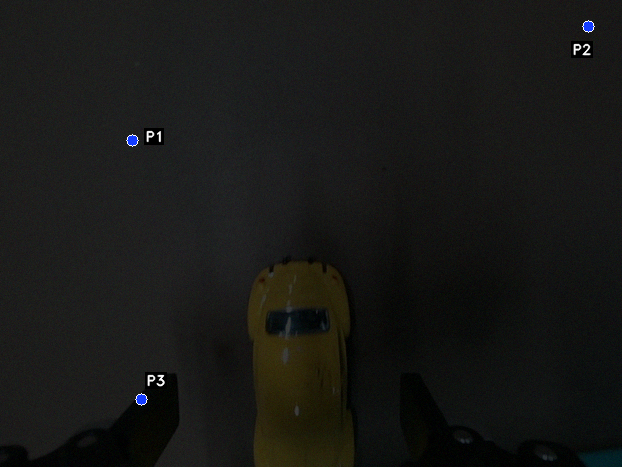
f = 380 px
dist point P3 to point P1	116mm
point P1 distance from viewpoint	177mm
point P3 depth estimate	127mm
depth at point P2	172mm
